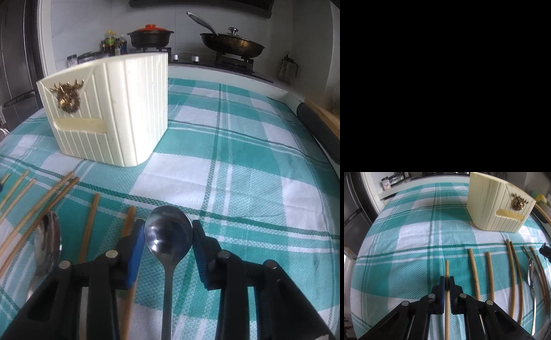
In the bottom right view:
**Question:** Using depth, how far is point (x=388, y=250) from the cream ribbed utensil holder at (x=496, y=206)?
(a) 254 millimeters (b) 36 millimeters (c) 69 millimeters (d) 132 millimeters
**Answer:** a

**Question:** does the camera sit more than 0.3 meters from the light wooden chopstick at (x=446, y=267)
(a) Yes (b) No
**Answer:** b

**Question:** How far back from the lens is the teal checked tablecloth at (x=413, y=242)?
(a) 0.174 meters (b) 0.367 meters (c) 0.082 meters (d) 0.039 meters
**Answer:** a

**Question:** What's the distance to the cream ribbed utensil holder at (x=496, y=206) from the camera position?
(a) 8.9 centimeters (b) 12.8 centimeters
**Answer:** b

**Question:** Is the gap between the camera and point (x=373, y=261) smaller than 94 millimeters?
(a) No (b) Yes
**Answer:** a

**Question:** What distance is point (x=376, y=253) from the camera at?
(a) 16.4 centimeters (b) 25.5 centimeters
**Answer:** a

